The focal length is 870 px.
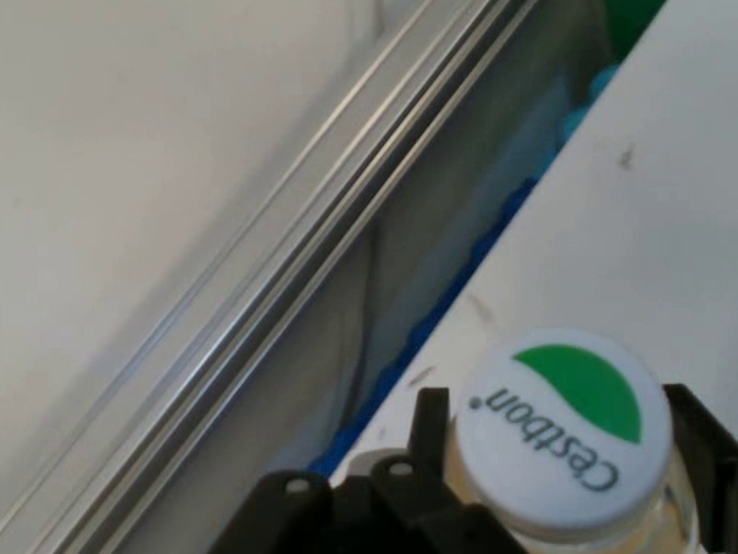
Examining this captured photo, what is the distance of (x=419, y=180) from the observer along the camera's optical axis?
76.7cm

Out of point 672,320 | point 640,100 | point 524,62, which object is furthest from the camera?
point 524,62

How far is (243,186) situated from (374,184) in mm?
97

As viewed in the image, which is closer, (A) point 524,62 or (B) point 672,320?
(B) point 672,320

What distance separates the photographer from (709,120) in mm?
524

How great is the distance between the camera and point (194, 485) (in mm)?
719

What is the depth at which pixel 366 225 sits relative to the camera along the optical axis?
2.194ft

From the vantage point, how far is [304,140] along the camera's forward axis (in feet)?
2.173

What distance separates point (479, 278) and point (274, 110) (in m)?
0.216

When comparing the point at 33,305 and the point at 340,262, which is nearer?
the point at 33,305

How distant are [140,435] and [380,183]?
0.820 feet

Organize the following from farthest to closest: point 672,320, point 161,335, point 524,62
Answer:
point 524,62 > point 161,335 > point 672,320

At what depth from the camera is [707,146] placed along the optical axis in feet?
1.691

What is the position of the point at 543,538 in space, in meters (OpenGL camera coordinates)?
(0.028, -0.043, -0.142)

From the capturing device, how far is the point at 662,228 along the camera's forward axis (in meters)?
0.499

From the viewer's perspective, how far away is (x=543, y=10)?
763 millimetres

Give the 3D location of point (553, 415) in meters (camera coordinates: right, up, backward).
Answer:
(0.032, -0.024, -0.151)

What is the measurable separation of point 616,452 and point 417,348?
627mm

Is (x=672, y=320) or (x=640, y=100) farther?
(x=640, y=100)

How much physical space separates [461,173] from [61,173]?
15.70 inches

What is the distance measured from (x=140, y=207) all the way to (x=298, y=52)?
0.163m

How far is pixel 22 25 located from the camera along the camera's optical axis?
473 millimetres

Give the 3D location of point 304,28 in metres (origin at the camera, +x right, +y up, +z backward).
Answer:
(-0.046, 0.180, -0.631)
